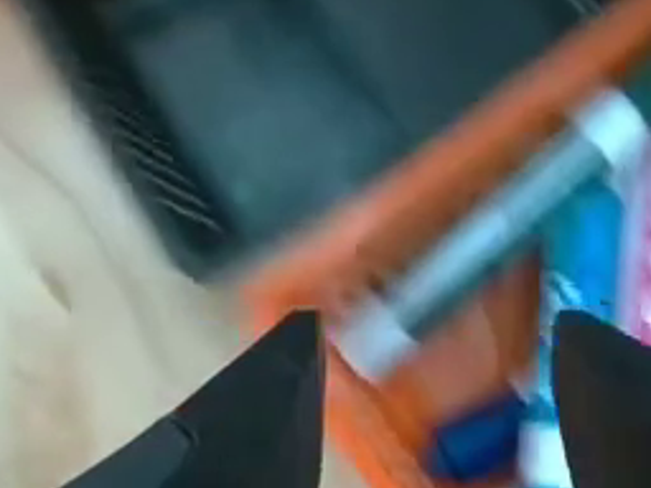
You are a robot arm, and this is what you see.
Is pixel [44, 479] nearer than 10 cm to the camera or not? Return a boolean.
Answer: false
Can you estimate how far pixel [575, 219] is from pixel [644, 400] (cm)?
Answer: 12.2 cm
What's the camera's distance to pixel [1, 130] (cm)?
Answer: 23.7 cm
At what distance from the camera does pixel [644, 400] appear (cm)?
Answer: 7.8 cm
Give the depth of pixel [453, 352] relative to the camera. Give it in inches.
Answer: 8.7 in
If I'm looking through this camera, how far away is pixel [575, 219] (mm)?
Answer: 195 mm
